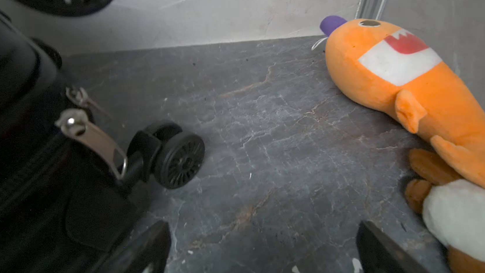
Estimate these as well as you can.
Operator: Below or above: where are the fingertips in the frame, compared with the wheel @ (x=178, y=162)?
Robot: Below.
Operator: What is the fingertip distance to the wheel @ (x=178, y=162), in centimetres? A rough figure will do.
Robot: 11 cm.
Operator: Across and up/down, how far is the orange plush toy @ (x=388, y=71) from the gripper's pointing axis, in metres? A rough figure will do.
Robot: Right by 0.13 m, then up by 0.04 m.
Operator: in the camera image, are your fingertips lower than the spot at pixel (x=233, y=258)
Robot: No.
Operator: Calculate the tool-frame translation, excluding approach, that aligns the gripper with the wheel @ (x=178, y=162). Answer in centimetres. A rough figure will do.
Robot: Left by 8 cm, then down by 2 cm.
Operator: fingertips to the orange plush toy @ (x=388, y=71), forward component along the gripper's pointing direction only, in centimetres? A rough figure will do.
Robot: 15 cm.
